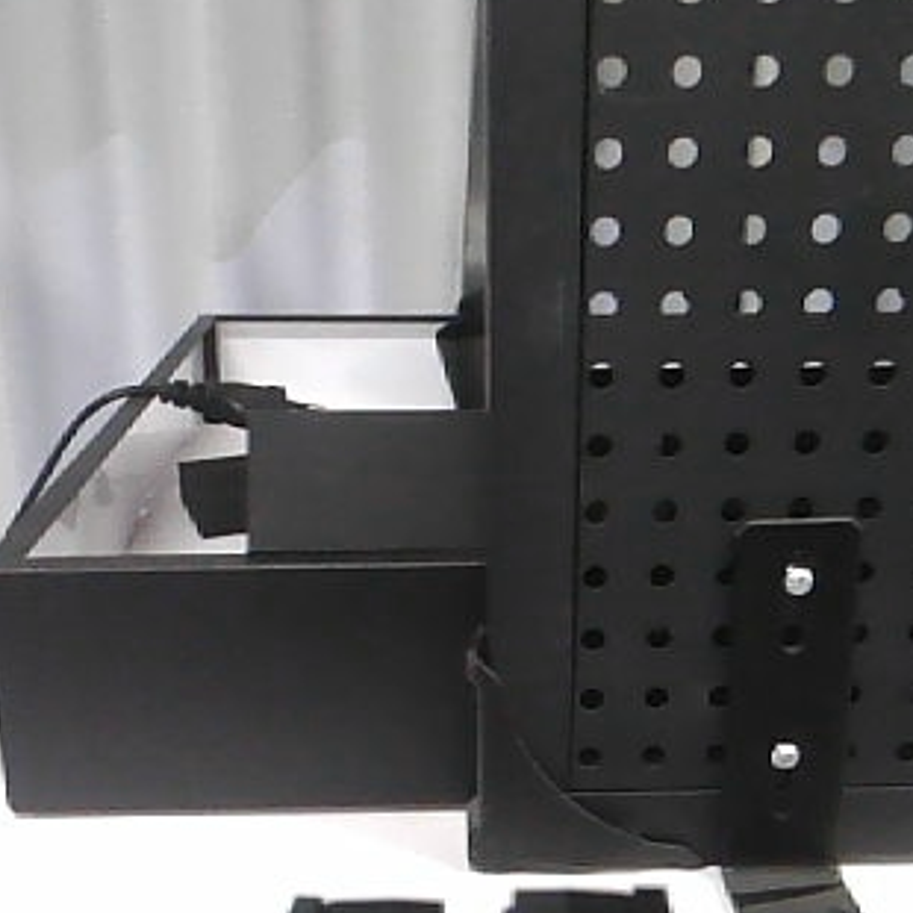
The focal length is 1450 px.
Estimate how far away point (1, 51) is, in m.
0.878
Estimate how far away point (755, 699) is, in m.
0.355
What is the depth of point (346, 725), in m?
0.396
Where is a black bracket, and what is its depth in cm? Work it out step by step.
Pixel: (793, 566)
Opposite edges: (723, 820), (834, 818)
Size in pixels = √((834 − 723)² + (820 − 818)²) = 111 px
Real size ≈ 2.8 cm
Depth = focal length × real size / size in pixels = 1450 × 2.8 / 111 = 36.6 cm
